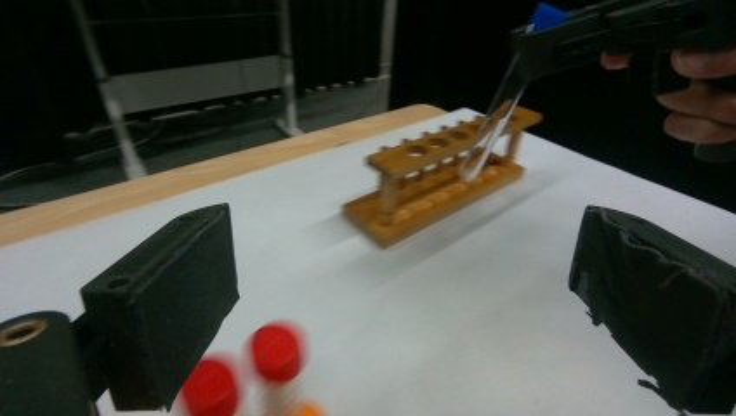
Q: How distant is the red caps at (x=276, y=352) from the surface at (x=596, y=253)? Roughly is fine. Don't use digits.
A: eleven centimetres
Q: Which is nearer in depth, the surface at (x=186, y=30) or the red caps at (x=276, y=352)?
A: the red caps at (x=276, y=352)
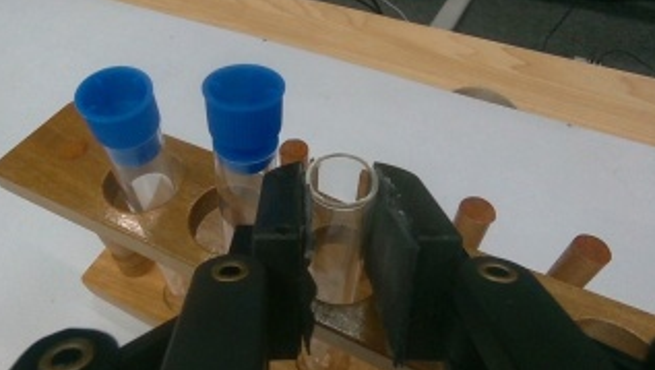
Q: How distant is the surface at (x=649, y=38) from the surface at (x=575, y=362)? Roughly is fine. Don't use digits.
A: one hundred seventy-three centimetres
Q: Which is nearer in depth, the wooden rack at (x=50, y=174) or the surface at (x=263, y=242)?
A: the surface at (x=263, y=242)
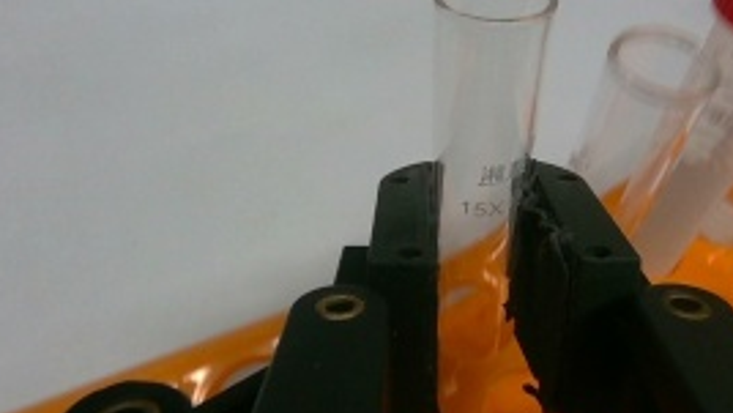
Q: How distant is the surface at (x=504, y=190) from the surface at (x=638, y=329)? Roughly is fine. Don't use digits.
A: three centimetres
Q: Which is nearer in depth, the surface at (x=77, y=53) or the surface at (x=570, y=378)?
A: the surface at (x=570, y=378)
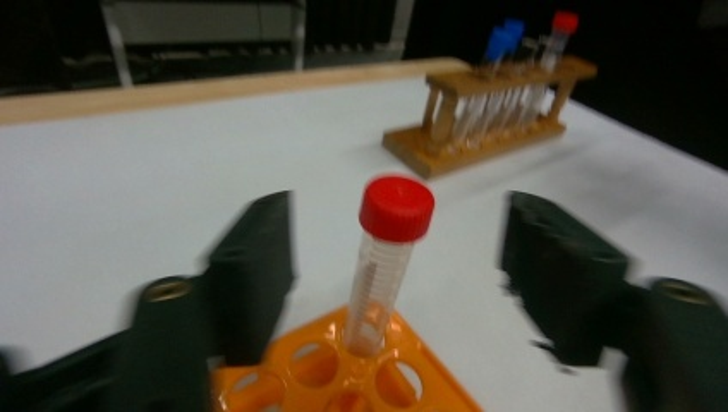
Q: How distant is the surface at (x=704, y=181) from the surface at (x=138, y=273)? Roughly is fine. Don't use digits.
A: fifty-seven centimetres
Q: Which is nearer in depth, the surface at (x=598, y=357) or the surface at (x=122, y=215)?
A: the surface at (x=598, y=357)
